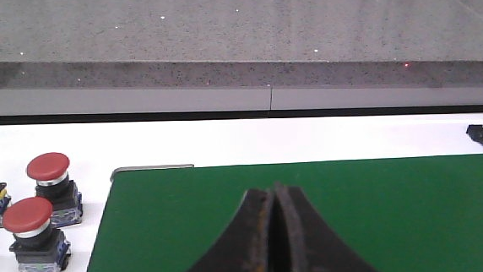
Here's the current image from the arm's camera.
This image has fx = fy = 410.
(1) Distance, please: fingertips to the red button located at [47, 167]. I need it in meters. Number only.
Solution: 0.357
